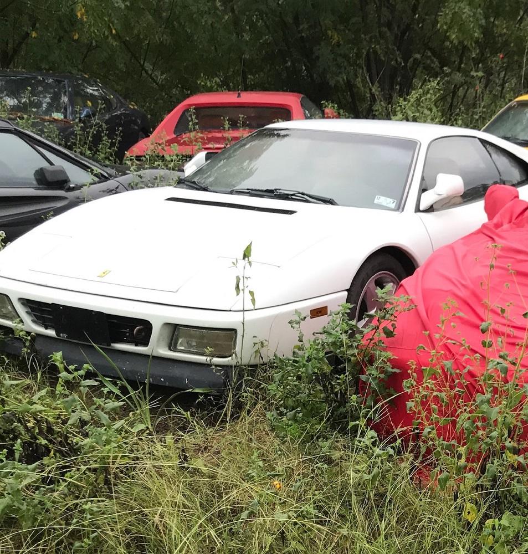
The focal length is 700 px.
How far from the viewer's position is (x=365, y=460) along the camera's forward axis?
275 cm

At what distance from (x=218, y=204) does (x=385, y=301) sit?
158 cm

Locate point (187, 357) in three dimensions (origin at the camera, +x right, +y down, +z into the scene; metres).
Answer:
(-0.35, 0.36, 3.19)

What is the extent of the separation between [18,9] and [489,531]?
1303cm

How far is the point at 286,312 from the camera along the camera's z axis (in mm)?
3250

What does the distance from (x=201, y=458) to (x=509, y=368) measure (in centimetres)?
127

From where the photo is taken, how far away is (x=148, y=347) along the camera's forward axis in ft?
10.6

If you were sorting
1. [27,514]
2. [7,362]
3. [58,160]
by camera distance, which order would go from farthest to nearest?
[58,160] > [7,362] > [27,514]

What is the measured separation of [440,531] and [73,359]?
1.82 metres

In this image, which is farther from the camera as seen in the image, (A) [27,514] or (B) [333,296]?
(B) [333,296]

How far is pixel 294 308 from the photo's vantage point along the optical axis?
10.8 feet

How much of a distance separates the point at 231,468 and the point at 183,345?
648mm

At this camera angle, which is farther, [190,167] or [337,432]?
[190,167]

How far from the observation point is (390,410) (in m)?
3.02

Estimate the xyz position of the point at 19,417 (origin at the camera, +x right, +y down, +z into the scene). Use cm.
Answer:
(-97, 56, 279)

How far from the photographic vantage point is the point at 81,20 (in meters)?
11.5

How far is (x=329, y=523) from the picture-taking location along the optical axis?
255 cm

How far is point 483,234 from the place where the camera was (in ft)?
12.2

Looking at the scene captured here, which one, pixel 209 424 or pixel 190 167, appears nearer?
pixel 209 424

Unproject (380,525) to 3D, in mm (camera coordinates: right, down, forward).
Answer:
(414, 879, 2486)

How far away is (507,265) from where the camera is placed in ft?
10.5

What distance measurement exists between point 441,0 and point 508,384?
11892mm

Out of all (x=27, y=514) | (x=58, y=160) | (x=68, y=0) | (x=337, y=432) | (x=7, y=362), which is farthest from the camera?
(x=68, y=0)
